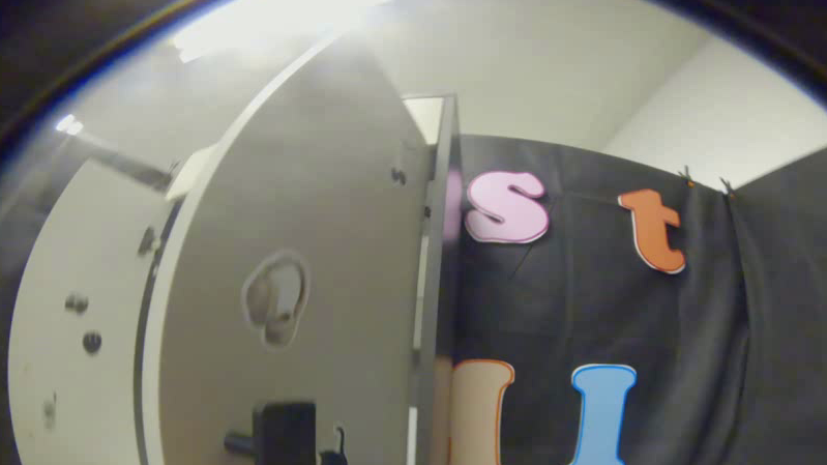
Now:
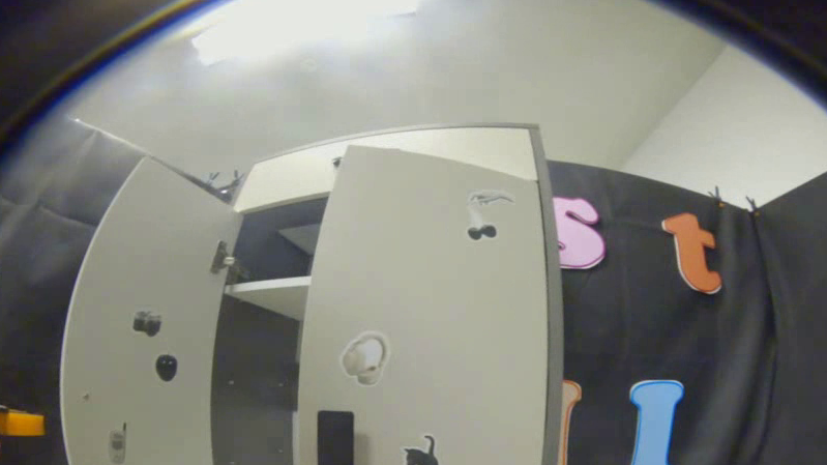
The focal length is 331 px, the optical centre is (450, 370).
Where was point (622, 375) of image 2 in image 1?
[563, 358]
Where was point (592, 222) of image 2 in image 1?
[536, 195]
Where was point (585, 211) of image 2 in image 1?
[529, 185]
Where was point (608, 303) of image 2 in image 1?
[549, 280]
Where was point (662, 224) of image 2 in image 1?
[619, 199]
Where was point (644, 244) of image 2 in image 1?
[595, 220]
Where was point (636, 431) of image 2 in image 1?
[580, 420]
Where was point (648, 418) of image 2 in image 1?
[594, 406]
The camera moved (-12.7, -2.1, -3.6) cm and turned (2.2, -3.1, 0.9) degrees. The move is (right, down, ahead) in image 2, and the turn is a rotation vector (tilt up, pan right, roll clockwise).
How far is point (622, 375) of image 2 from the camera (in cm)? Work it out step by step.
Match in image 1: (563, 358)
Lens distortion: too large to triangulate
Depth by eye ≈ 71.3 cm
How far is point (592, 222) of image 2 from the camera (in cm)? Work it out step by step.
Match in image 1: (536, 195)
Lens distortion: too large to triangulate
Depth by eye ≈ 72.0 cm
